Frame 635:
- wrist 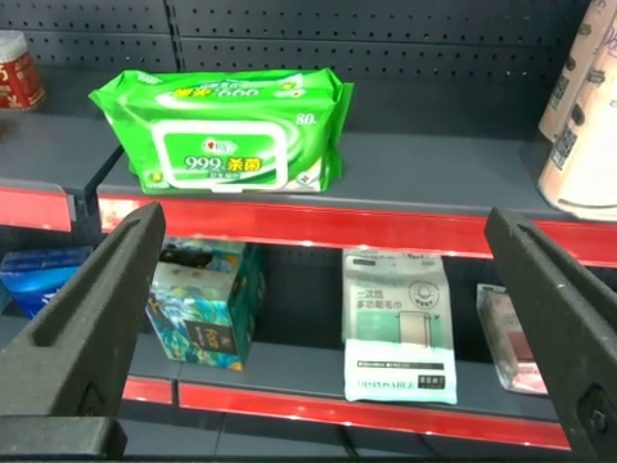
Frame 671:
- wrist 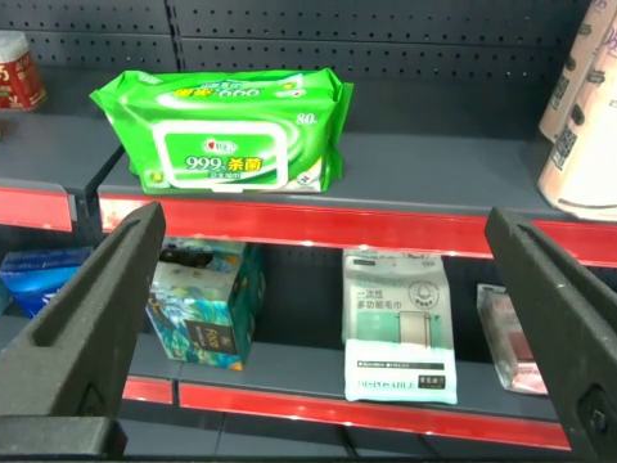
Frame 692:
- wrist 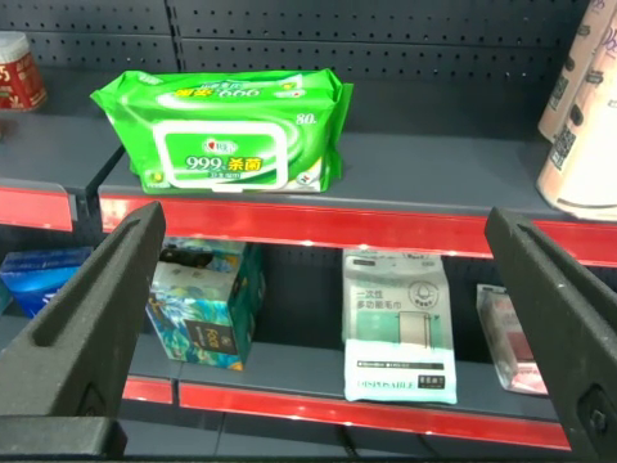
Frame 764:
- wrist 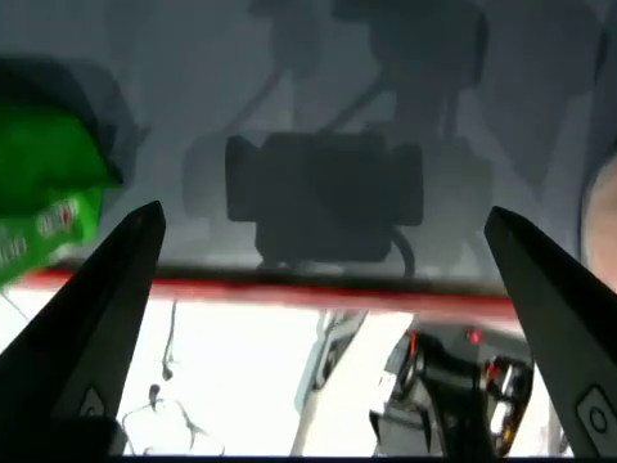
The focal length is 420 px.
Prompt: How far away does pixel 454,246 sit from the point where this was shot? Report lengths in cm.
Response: About 18.3 centimeters.

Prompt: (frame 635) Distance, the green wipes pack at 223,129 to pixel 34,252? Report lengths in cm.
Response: About 52.0 centimeters.

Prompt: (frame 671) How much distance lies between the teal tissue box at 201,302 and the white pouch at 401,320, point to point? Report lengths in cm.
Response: About 31.8 centimeters.

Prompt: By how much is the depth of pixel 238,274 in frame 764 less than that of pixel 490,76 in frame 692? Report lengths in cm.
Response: 39.9 centimeters.

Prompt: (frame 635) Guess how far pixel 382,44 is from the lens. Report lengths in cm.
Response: About 57.3 centimeters.

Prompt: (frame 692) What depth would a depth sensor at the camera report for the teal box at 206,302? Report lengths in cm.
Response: About 56.3 centimeters.

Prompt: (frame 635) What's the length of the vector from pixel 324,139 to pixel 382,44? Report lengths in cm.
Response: About 28.1 centimeters.

